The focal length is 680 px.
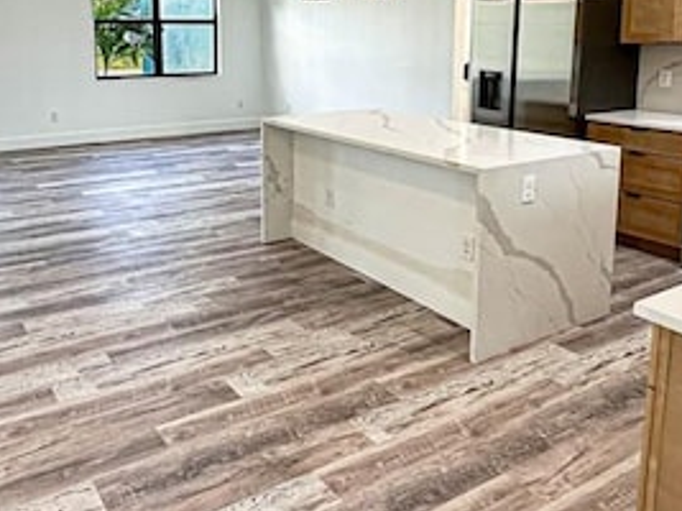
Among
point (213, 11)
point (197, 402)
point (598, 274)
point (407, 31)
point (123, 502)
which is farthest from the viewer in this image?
point (213, 11)

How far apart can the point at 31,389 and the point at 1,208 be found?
10.0 ft

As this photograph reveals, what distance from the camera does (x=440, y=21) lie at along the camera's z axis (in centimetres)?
647

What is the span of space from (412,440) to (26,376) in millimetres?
1654

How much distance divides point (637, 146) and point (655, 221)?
48 centimetres

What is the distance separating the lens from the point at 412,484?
247 cm

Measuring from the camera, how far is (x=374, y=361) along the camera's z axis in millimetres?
3239

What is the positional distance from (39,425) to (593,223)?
8.84 feet

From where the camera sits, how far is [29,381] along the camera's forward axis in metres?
2.95

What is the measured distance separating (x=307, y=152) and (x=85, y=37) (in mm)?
4676

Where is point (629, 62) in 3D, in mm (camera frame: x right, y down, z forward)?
(2081, -1441, 4946)

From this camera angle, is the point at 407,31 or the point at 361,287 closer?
the point at 361,287

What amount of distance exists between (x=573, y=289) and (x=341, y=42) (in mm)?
5070

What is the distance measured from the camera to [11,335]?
10.9ft

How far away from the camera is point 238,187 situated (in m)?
6.16

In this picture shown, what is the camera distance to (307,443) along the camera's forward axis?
2.64 meters

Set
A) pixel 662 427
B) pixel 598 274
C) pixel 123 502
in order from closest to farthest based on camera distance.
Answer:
pixel 662 427, pixel 123 502, pixel 598 274

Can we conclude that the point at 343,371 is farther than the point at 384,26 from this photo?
No

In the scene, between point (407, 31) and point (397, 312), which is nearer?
point (397, 312)

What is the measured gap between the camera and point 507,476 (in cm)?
253

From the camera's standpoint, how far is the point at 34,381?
295cm

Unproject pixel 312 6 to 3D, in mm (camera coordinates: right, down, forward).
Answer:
(-362, -3128, 8006)

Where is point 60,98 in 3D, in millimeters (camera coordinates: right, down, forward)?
(-3423, -1921, 7740)
